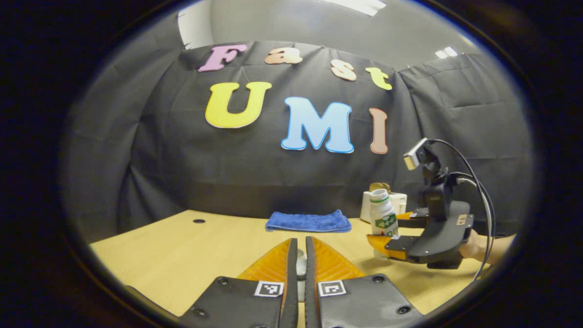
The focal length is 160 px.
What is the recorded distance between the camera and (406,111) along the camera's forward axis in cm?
84.0

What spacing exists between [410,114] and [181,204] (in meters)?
1.606

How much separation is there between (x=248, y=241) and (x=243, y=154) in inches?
17.29

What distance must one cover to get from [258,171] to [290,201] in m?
0.219

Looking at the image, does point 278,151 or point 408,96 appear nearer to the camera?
point 278,151

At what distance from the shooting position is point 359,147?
2.533 ft

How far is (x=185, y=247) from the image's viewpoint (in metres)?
0.312

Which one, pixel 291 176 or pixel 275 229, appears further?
pixel 291 176

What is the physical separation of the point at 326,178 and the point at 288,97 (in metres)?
0.515

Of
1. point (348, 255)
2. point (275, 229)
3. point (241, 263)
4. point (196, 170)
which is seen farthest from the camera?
point (196, 170)

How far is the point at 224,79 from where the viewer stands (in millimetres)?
730

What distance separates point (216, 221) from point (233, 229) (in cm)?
11.7

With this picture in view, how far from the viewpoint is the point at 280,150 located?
727 millimetres

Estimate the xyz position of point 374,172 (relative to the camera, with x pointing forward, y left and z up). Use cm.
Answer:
(77.0, -45.3, -4.7)

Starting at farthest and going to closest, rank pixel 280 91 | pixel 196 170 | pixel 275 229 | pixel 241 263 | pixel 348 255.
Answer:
pixel 280 91, pixel 196 170, pixel 275 229, pixel 348 255, pixel 241 263

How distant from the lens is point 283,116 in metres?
0.744

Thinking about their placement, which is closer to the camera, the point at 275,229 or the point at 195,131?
the point at 275,229

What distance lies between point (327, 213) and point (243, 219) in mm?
413

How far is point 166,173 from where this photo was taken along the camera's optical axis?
64.3 centimetres

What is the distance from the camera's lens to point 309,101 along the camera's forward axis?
2.511 feet

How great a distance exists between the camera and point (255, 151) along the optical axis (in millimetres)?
715

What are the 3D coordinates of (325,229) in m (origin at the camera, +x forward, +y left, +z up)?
(0.553, -0.130, -0.293)

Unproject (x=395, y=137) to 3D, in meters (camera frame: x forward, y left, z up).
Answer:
(0.806, -0.643, 0.197)
